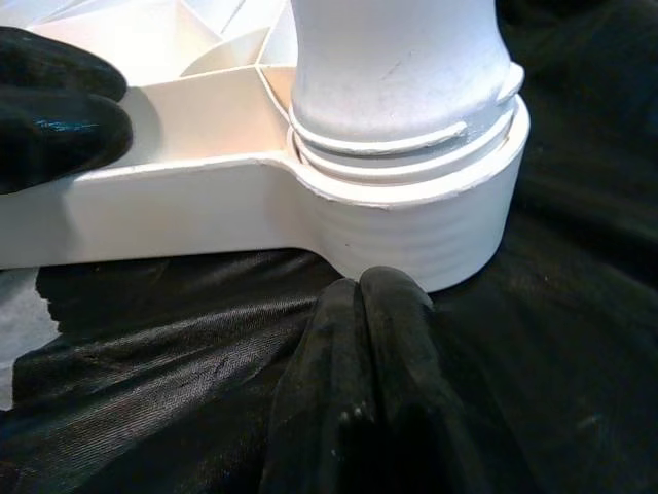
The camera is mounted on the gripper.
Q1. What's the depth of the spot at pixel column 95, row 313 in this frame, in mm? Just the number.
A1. 140

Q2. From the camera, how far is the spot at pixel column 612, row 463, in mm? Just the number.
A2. 87

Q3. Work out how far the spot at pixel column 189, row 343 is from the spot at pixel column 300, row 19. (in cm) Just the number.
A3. 9.3

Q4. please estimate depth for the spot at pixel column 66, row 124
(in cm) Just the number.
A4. 10.5

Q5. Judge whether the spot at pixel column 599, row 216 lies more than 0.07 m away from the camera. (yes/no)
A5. yes

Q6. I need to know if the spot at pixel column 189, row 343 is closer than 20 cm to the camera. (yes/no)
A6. yes

